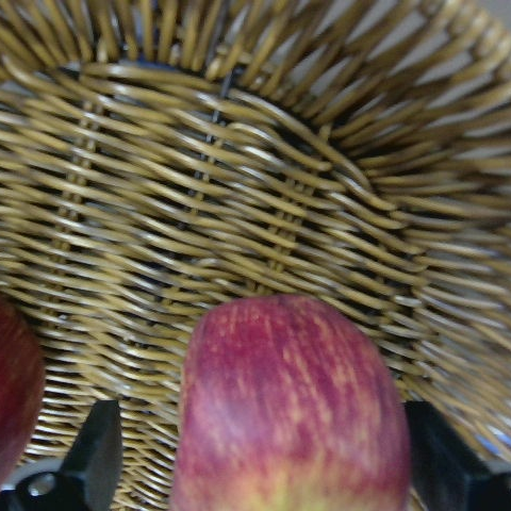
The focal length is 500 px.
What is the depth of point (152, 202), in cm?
14.6
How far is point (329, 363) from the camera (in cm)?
11.7
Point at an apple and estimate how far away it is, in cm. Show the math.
Position in the image: (289, 404)
Edge pixels: (180, 403), (400, 403)
Size in the image = 400 - 180 = 220 px
Physical size: about 5.3 cm
Depth = focal length * physical size / size in the image = 500 * 5.3 / 220 = 12.0 cm
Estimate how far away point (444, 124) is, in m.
0.109
